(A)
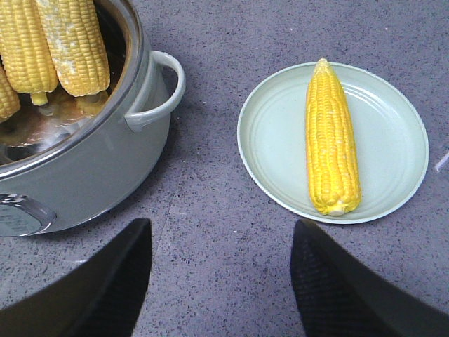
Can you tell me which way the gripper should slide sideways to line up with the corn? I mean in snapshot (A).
right
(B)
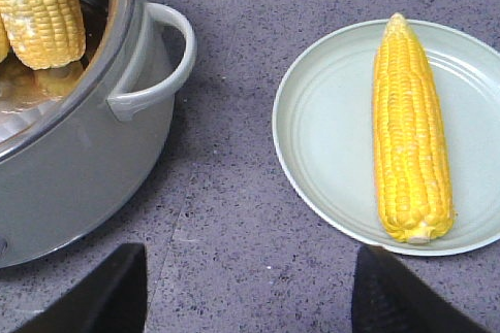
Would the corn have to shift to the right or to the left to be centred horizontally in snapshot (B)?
left
